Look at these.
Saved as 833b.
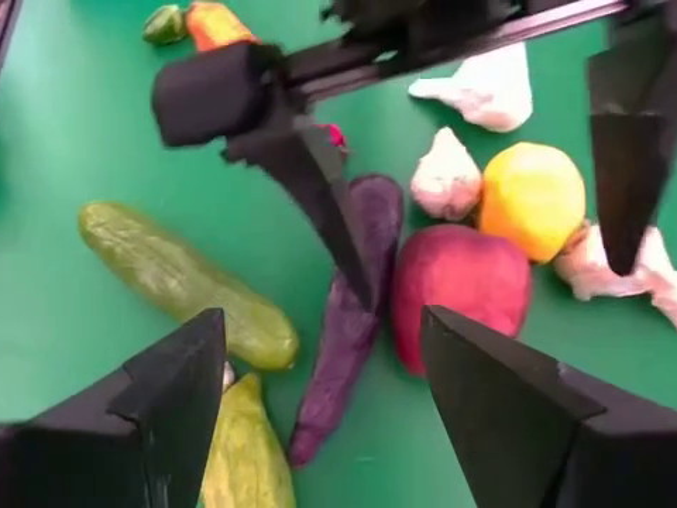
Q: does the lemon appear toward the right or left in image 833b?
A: right
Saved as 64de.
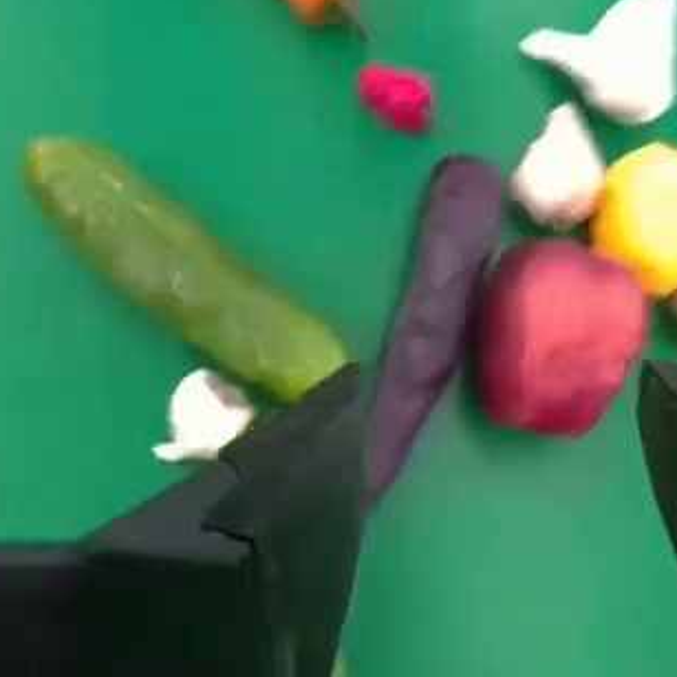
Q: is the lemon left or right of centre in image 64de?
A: right
